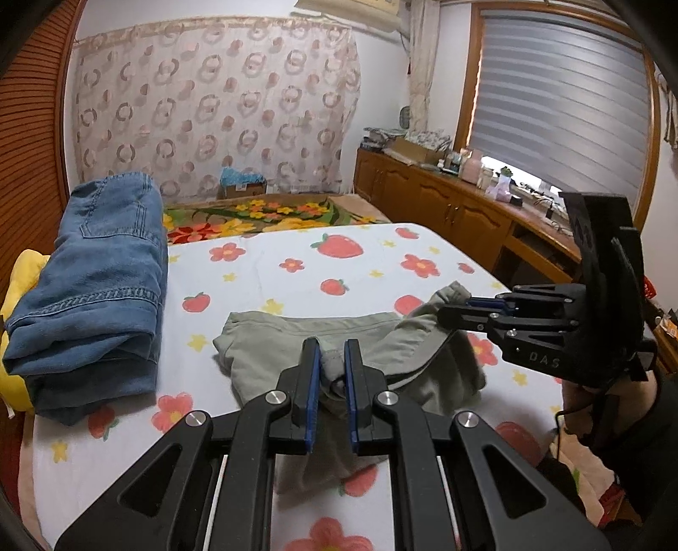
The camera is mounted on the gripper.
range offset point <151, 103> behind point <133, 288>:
0.991 meters.
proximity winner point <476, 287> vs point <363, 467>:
Point <363, 467>.
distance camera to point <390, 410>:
0.071 meters.
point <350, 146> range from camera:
2.095 meters.
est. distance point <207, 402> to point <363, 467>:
0.136 meters.
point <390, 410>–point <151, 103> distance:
2.141 meters.
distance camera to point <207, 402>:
0.187 meters.
